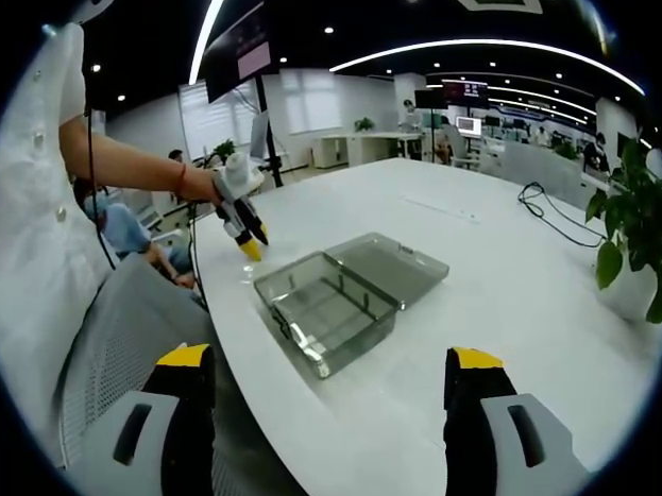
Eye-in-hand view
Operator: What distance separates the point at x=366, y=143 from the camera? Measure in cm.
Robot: about 369.1 centimetres
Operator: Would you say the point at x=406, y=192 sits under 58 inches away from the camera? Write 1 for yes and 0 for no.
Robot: 1
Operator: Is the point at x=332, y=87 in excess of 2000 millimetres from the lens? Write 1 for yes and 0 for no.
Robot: 1
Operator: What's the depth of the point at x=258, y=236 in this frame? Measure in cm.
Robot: about 45.8 centimetres
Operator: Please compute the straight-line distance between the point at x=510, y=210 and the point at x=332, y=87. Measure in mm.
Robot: about 5891 millimetres
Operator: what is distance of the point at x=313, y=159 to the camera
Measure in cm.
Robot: about 506.8 centimetres
